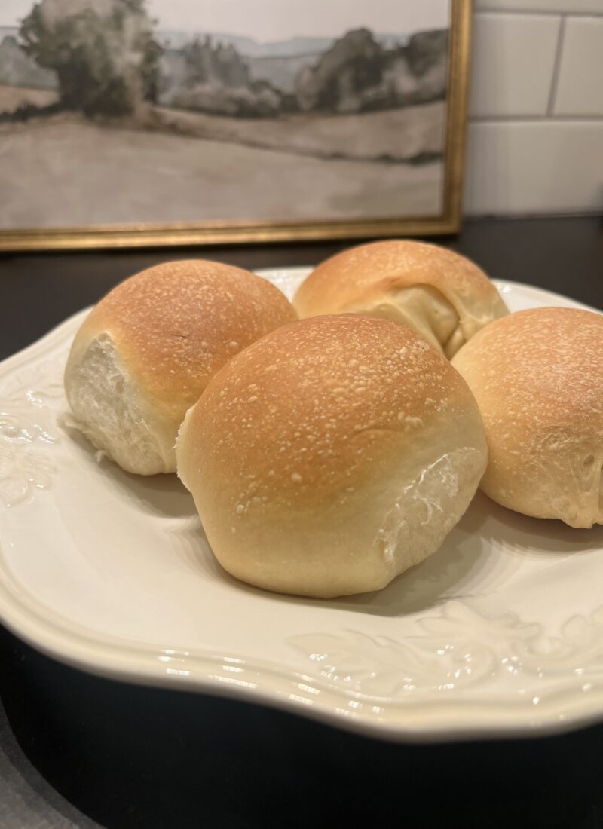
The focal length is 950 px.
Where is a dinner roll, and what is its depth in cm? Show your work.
Position in the image: (331, 456)
Edges: (199, 513), (470, 396)
Span in the image = sqrt((470 - 199)^2 + (513 - 396)^2) = 295 px
Actual span ≈ 7.0 cm
Distance from the camera = focal length * actual span / span in the image = 950 * 7.0 / 295 = 22.5 cm
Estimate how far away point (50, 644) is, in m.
0.211
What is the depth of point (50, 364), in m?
0.283
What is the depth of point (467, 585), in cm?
23.5
